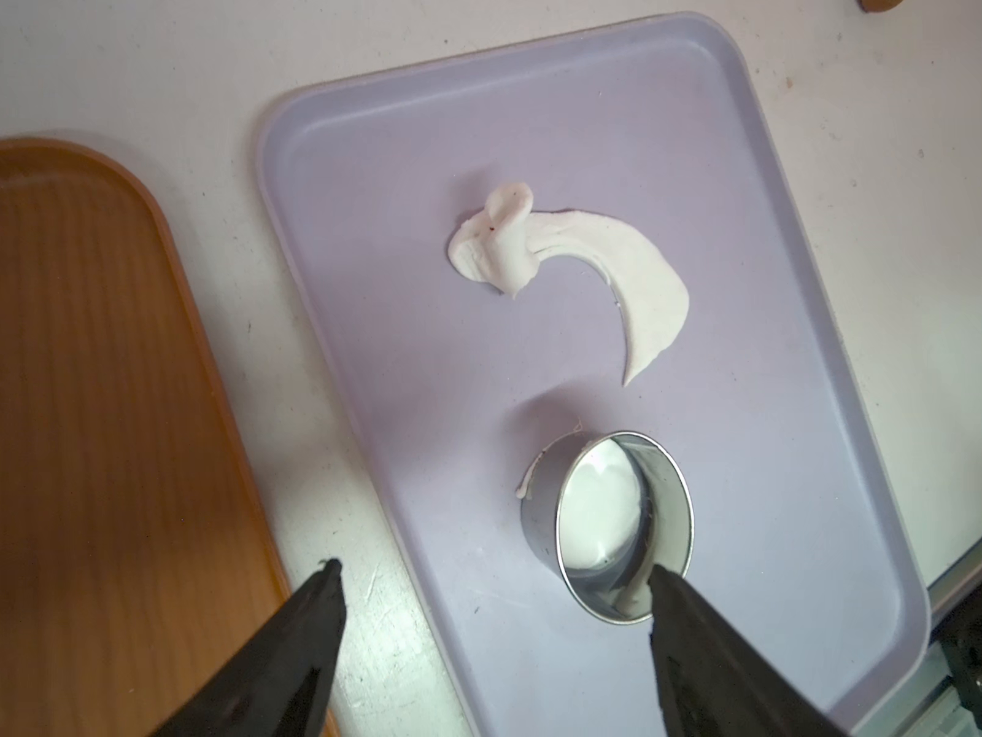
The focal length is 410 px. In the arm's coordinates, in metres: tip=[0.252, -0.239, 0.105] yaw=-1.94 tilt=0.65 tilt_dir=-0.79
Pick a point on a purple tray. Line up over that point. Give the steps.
Purple tray: pixel (410, 395)
Spot straight below the gripper: (431, 510)
Offset right in the picture: about -0.010 m
Offset up in the picture: about 0.047 m
Picture right, in the arm's axes = (cos(yaw), sin(yaw)) = (cos(-1.94), sin(-1.94)) = (-0.361, -0.933)
Picture up, in the arm's axes = (-sin(yaw), cos(yaw)) = (0.933, -0.361)
Move = offset right * picture right + offset up * picture up = -0.010 * (-0.361, -0.933) + 0.047 * (0.933, -0.361) = (0.047, -0.008) m
Goal = tip + move = (0.252, -0.239) + (0.047, -0.008) = (0.299, -0.247) m
Distance to move = sqrt(0.047^2 + (-0.008)^2) = 0.048 m
Already lined up (within 0.02 m)? 0.048 >= 0.02, so no
